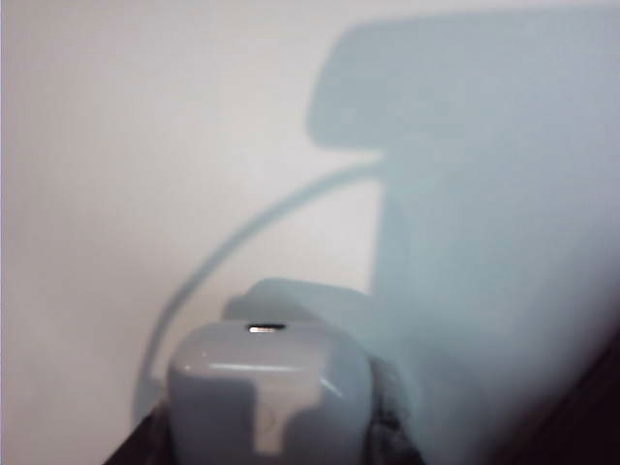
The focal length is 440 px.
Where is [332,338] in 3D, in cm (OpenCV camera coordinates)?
(0.4, 2.2, 9.2)

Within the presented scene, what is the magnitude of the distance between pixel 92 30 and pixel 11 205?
0.071 metres

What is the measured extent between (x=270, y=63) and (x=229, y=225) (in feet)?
0.149

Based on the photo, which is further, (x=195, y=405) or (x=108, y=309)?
(x=108, y=309)

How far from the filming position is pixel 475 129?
9.8 centimetres

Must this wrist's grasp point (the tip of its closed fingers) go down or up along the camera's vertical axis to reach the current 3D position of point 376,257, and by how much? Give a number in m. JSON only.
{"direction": "up", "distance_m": 0.031}

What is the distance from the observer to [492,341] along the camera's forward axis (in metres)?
0.096

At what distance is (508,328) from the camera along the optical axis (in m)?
0.095

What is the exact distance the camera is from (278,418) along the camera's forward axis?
3.29 inches

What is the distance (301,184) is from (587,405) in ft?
0.256

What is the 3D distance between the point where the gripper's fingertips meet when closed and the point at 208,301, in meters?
0.041

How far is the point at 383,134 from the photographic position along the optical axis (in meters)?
0.106

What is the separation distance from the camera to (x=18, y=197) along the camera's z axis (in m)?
0.161

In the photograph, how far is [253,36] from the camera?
121mm

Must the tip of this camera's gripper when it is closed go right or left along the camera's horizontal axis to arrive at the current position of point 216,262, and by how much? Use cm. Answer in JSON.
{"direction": "left", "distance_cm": 1.9}

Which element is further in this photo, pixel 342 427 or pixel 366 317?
pixel 366 317

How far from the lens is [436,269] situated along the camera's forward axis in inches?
3.98

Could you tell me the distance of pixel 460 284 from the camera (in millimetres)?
99

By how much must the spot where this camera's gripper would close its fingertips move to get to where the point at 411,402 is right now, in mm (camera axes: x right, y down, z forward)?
(31, 3, 8)

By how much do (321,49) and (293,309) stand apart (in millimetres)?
67

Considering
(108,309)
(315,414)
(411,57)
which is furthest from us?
(108,309)

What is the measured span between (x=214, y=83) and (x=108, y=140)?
0.044 m

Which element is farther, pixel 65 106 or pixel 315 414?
pixel 65 106

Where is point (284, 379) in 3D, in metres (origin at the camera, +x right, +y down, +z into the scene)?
(-0.006, 0.028, 0.085)

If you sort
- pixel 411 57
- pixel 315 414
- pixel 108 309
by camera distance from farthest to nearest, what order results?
1. pixel 108 309
2. pixel 411 57
3. pixel 315 414

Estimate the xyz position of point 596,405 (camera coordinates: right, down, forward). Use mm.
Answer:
(53, 33, 83)

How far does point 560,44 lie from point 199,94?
0.092 m
